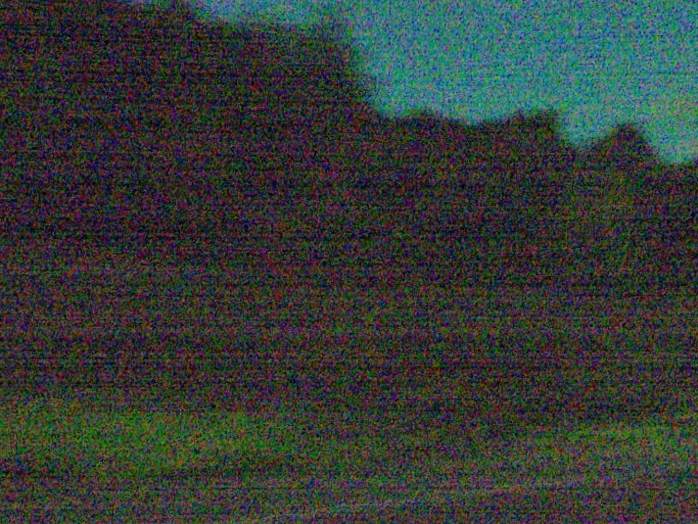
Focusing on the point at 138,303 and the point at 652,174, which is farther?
the point at 652,174

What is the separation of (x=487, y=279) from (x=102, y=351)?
44.4 feet

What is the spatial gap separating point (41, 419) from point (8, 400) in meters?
1.46

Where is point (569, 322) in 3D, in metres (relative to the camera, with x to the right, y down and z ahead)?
(5.73, 1.50, 24.85)

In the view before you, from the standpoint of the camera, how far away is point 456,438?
1582 centimetres

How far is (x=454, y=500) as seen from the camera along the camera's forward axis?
378 inches

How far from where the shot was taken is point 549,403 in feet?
64.4

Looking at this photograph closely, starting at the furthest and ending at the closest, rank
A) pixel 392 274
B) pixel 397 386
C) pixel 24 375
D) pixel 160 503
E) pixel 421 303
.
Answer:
pixel 392 274
pixel 421 303
pixel 397 386
pixel 24 375
pixel 160 503

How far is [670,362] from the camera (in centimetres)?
2440

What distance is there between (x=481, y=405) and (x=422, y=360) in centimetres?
166

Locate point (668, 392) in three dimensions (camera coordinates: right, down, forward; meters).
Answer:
(7.27, 2.83, 21.56)

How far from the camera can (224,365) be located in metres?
16.5

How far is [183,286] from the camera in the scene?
17721mm

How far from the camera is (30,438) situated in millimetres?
11410

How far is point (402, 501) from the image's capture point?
9580 mm

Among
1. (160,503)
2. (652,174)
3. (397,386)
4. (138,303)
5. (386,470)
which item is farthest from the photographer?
(652,174)

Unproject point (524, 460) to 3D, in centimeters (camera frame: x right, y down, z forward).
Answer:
(243, 263, 1312)

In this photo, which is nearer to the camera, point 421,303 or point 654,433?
point 654,433

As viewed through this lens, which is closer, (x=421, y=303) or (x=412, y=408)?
(x=412, y=408)

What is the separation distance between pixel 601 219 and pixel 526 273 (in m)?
3.02

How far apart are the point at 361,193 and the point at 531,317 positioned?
6513mm

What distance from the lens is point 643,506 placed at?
9.14 m

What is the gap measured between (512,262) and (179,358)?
49.4ft
